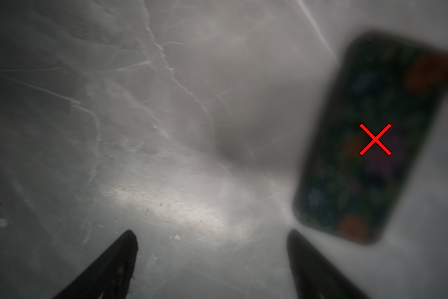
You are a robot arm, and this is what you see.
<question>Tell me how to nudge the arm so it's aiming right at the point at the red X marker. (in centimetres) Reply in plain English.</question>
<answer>The move is 13 cm right and 3 cm up.</answer>
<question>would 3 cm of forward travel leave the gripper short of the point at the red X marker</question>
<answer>yes</answer>
